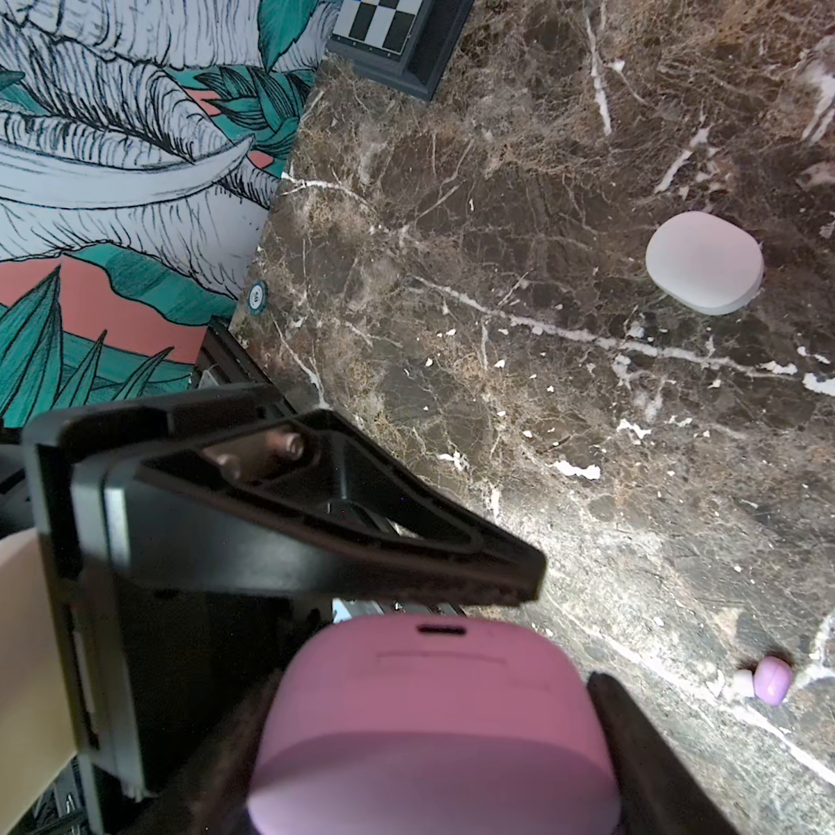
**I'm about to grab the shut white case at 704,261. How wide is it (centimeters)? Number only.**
6.1

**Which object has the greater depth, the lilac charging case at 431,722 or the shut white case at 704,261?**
shut white case

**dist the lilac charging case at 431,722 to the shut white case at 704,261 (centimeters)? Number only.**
26.6

